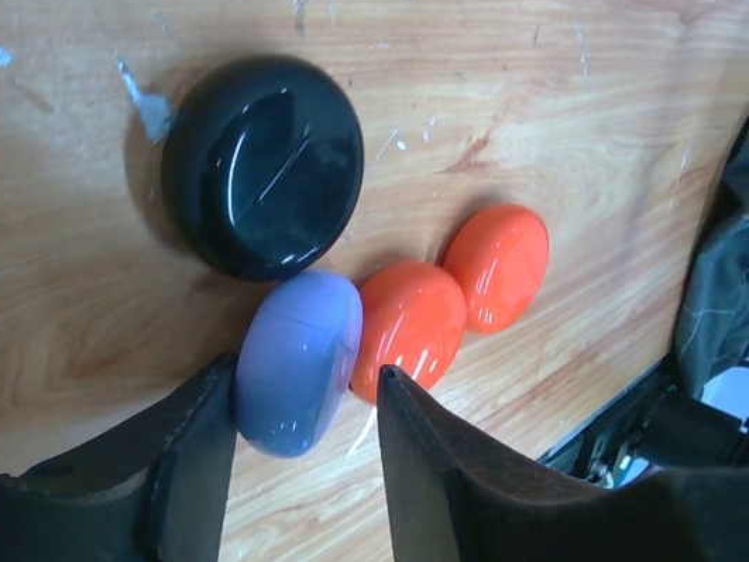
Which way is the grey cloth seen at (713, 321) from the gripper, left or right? Right
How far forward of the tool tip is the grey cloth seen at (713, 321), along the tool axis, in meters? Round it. About 0.19 meters
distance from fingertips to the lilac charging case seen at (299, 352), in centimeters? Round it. About 2 centimeters
